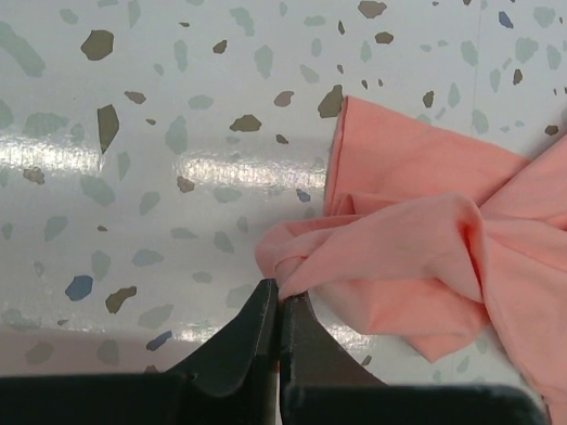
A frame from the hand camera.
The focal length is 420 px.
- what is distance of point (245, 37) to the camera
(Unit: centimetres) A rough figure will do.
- About 26 cm
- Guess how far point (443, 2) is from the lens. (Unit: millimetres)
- About 295 mm
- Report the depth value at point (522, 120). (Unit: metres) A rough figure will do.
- About 0.32 m
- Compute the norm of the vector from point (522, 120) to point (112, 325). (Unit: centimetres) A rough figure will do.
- About 32 cm
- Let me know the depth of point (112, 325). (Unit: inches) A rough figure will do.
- About 10 in
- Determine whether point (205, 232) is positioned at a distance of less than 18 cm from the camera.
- No
